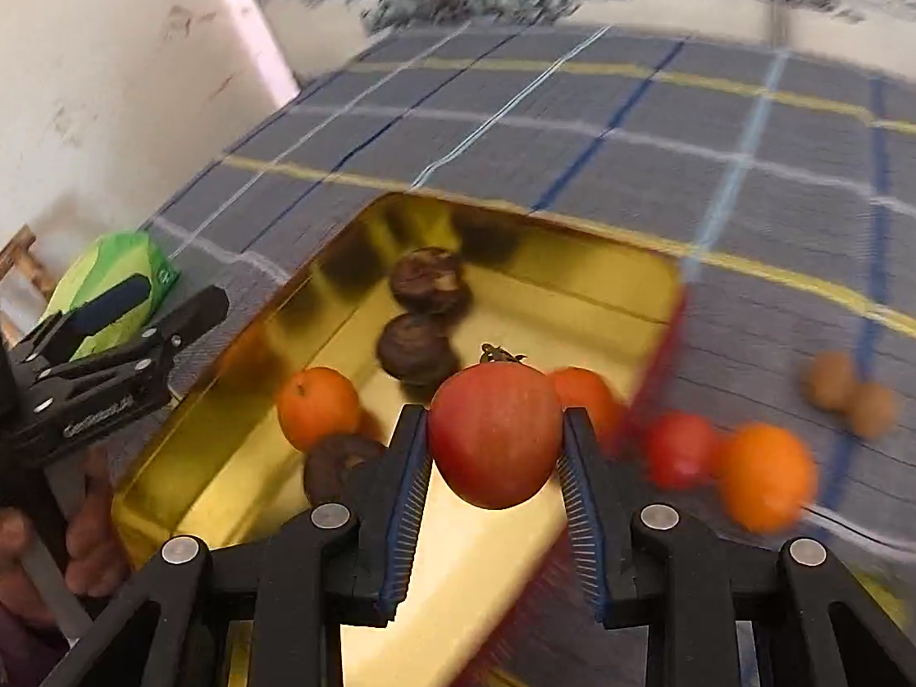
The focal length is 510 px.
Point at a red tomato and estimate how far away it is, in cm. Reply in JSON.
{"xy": [496, 416], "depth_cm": 10.5}
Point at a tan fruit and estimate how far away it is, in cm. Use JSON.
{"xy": [828, 383], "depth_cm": 17.2}
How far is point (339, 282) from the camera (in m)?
0.270
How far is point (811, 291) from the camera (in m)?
0.220
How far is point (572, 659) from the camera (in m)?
0.142
